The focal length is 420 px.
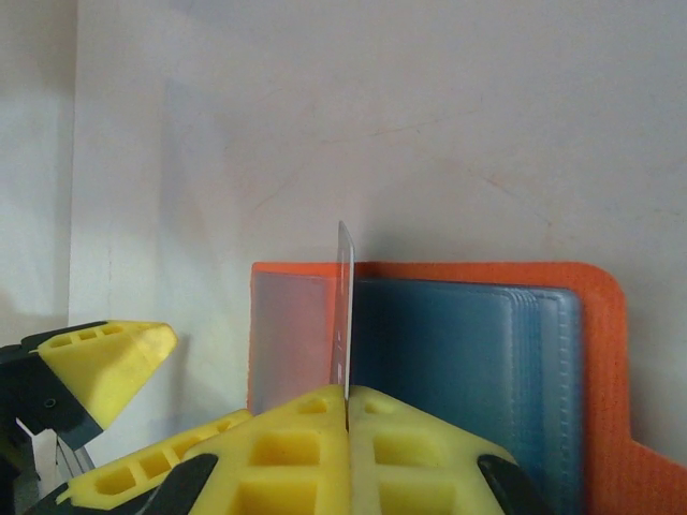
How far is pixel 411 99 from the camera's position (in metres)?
0.12

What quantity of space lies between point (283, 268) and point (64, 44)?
23.73 inches

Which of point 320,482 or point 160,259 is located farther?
point 160,259

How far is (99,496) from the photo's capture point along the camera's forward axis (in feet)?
0.40

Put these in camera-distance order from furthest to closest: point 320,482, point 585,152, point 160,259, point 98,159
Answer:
point 98,159, point 160,259, point 585,152, point 320,482

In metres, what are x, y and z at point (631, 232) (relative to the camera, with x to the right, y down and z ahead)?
(0.058, -0.005, 0.083)

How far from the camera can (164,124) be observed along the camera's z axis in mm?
283

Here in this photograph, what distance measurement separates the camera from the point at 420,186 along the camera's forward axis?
0.401ft

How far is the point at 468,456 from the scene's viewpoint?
6.4cm

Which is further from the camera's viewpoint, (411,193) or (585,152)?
(411,193)

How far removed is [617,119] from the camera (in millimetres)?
85

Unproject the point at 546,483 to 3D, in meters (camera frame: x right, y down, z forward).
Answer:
(0.039, 0.043, 0.079)

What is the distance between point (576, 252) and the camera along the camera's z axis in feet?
0.30

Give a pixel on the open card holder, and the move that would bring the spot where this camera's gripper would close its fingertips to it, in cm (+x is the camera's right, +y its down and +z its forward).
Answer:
(596, 323), offset (4.6, -2.1, -1.6)

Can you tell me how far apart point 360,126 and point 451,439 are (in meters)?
0.10

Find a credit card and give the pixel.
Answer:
(344, 311)

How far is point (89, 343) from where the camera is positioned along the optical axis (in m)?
0.21

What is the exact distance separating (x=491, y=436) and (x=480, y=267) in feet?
0.13
